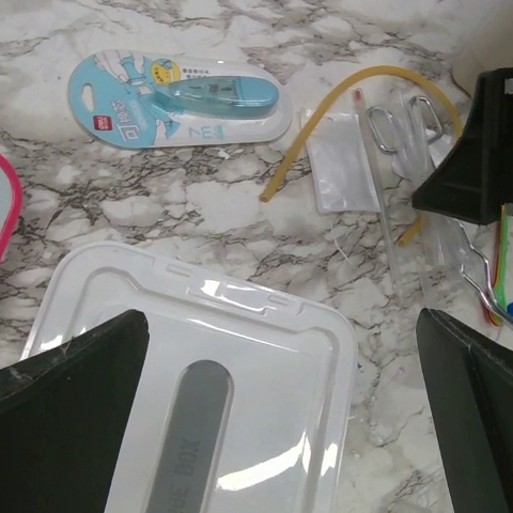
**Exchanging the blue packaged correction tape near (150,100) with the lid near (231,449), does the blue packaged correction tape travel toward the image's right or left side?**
Right.

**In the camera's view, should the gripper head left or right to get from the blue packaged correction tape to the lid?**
Right.

